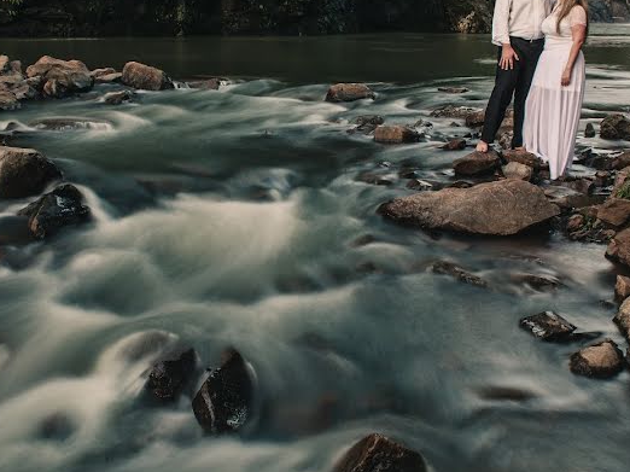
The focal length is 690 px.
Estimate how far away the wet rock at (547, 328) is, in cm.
343.6
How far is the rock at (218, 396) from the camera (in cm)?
291.0
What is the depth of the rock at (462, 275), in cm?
416.0
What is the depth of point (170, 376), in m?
3.07
